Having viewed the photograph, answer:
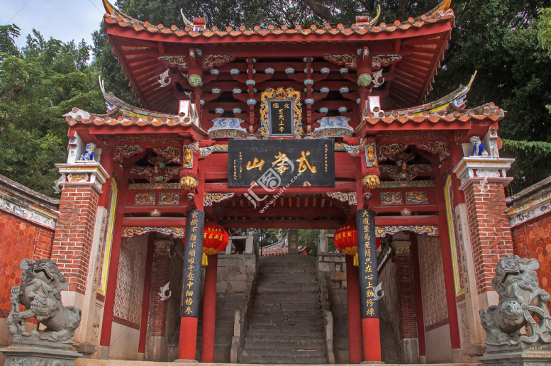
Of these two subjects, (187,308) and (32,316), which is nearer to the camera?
(32,316)

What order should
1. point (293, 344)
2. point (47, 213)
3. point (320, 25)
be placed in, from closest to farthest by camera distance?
1. point (47, 213)
2. point (293, 344)
3. point (320, 25)

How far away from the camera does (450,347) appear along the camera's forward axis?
7.97 metres

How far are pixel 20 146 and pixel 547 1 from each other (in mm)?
15857

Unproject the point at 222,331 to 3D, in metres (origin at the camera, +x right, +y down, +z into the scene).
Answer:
(-1.30, 3.64, 11.01)

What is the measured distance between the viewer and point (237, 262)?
14.2 meters

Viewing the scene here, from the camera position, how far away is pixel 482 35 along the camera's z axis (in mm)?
13050

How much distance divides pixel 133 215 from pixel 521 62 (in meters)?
10.7

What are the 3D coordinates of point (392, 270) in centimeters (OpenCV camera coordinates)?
(303, 227, 1167)

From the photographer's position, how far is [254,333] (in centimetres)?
1079

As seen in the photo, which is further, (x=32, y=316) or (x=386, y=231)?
(x=386, y=231)

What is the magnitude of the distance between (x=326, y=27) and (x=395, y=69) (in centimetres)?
207

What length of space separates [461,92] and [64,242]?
7002 millimetres

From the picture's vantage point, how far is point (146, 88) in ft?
31.4

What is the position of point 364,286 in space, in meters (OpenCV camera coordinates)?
(1.41, 1.65, 7.15)

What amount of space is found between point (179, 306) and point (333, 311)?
4.17 meters

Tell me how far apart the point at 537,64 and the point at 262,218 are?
818cm

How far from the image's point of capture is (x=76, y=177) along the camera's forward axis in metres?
7.18

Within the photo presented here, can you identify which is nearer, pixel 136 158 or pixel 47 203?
pixel 47 203

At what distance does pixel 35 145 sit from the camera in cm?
1112

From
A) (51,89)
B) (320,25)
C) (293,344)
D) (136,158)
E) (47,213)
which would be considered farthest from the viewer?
(320,25)

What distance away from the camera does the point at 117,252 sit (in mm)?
7959

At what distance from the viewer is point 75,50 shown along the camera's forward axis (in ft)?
66.5
